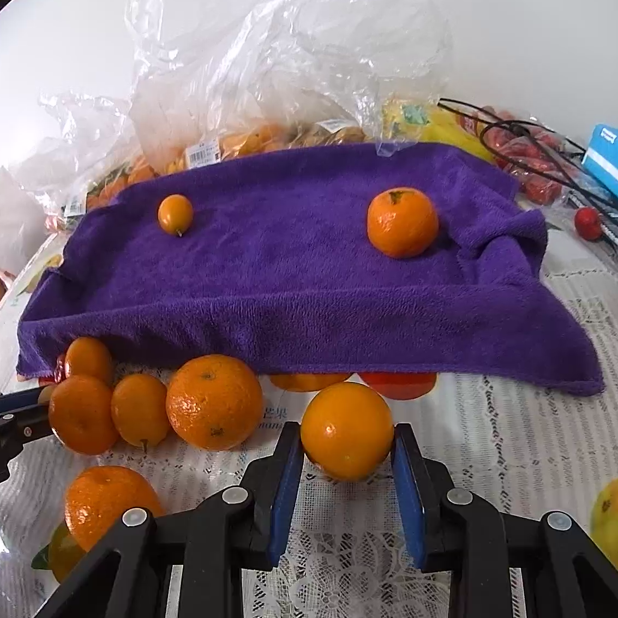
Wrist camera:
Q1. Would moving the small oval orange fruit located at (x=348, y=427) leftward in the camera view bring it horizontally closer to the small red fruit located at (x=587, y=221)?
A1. No.

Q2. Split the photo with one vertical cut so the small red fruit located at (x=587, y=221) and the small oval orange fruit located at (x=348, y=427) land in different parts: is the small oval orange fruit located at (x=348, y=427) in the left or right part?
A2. Left.

